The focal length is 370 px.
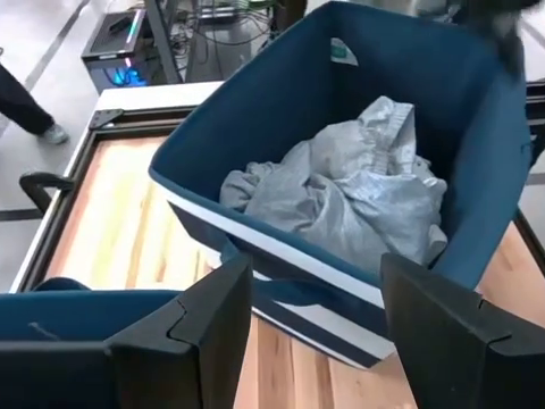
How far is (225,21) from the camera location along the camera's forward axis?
2.592 m

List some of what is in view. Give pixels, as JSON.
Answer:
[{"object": "grey garment", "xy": [342, 193]}]

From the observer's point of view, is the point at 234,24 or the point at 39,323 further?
the point at 234,24

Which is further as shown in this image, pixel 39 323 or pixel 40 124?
pixel 40 124

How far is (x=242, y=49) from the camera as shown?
2393 millimetres

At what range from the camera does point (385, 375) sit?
0.441m

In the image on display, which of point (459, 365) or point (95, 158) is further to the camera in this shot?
point (95, 158)

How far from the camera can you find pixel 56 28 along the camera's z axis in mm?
3184

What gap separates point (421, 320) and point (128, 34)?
210.5 cm

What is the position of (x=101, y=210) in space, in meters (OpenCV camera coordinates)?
(-0.293, 0.011, 0.642)

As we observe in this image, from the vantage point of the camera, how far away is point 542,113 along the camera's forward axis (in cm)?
75.1

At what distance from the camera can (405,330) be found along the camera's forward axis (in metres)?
0.086

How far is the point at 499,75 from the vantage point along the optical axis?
347 mm

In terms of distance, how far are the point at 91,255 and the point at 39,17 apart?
146.86 inches

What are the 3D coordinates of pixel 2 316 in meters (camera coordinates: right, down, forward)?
(-0.190, 0.079, 0.264)

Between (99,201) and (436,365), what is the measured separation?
674 millimetres

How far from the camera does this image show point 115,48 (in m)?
1.759

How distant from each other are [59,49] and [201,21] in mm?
1260
